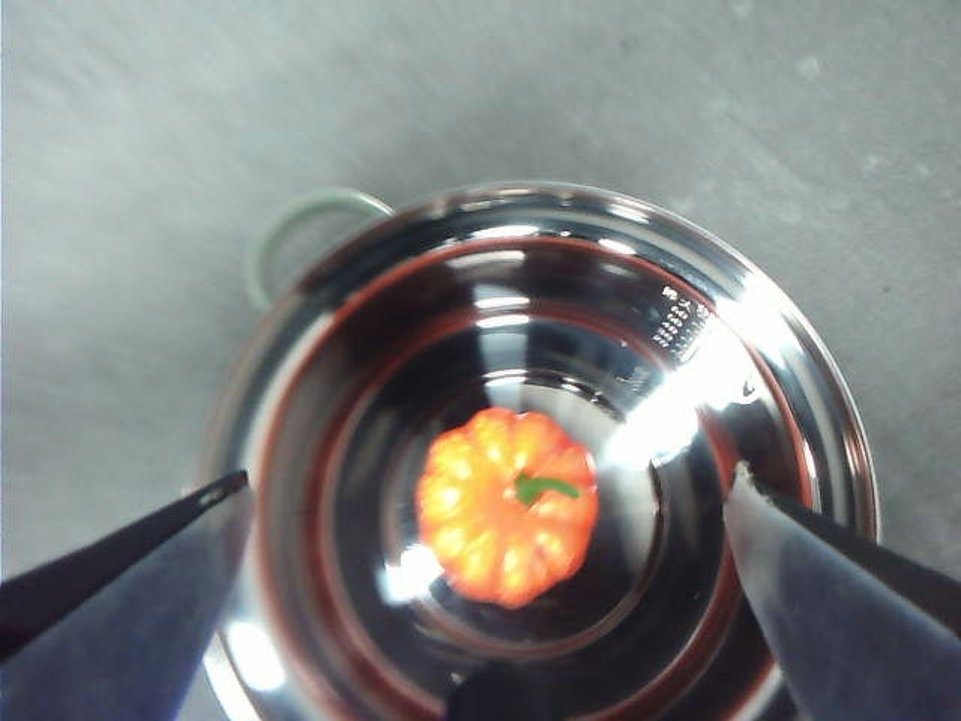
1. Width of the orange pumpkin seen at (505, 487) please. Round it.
3 inches
